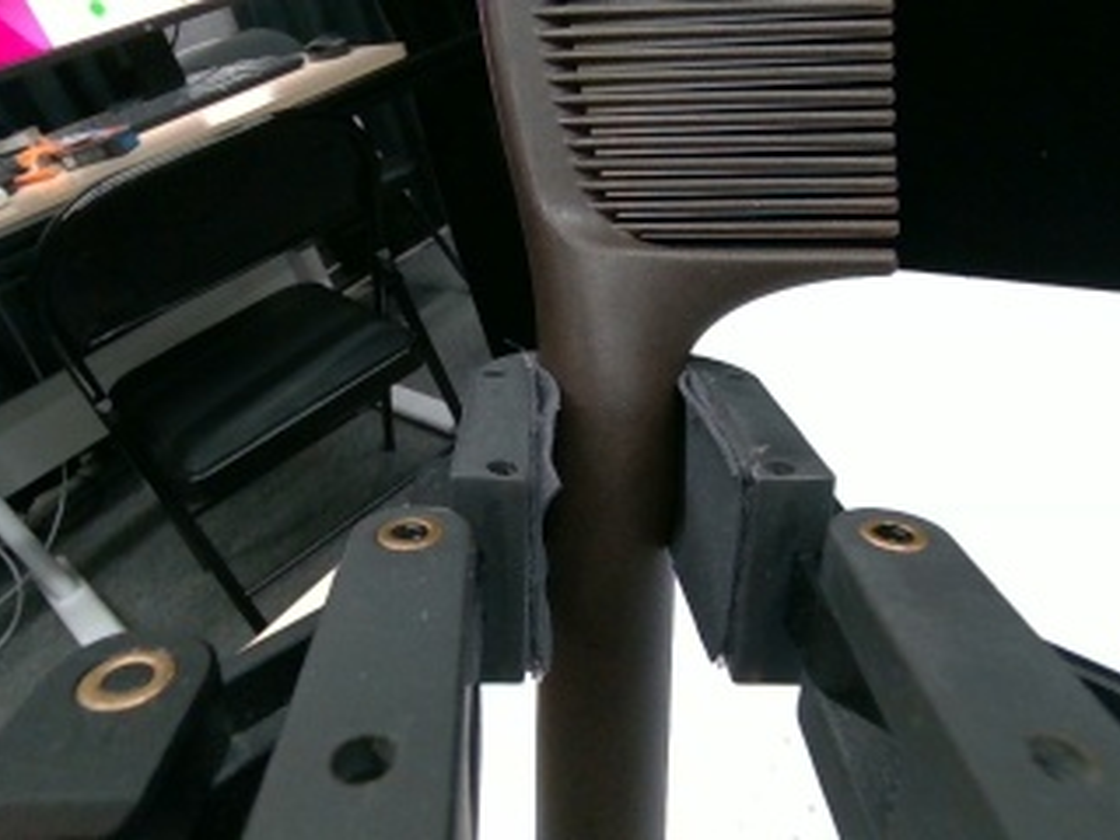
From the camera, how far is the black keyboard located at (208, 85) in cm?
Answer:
Approx. 128.8 cm
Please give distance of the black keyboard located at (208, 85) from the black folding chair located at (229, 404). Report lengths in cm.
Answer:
Approx. 62.5 cm
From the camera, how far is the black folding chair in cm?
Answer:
Approx. 103.1 cm
